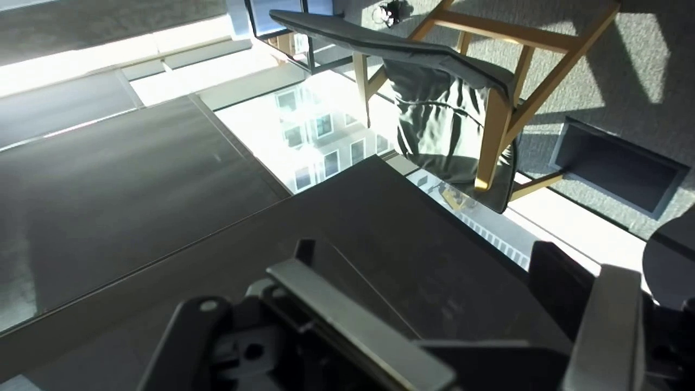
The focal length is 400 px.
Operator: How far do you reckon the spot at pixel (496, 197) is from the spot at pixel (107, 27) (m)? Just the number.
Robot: 2.9
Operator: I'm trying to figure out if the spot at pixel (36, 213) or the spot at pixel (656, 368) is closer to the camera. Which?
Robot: spot at pixel (656, 368)
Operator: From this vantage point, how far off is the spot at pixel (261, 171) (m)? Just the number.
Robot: 2.6
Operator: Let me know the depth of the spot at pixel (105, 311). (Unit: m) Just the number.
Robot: 1.7
